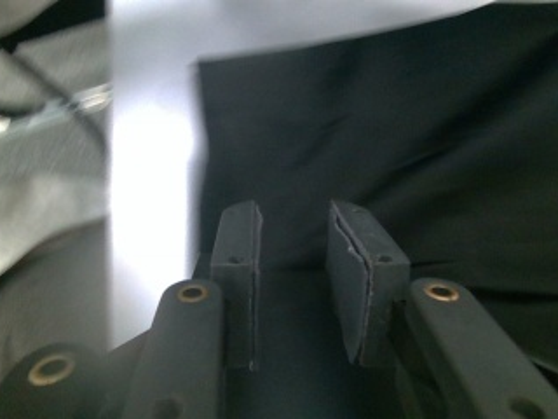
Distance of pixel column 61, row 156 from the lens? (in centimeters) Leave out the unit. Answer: 94.5
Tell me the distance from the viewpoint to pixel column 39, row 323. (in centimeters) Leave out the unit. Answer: 22.0
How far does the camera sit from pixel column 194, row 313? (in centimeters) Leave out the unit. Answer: 6.4
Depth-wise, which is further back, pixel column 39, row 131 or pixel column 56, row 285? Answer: pixel column 39, row 131
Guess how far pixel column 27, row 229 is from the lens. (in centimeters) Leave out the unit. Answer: 23.6
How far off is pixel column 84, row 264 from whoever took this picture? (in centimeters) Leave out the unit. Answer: 23.8
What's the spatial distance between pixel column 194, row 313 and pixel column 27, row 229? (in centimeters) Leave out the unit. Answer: 22.8
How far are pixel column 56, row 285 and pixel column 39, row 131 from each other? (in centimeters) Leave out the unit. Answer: 94.2
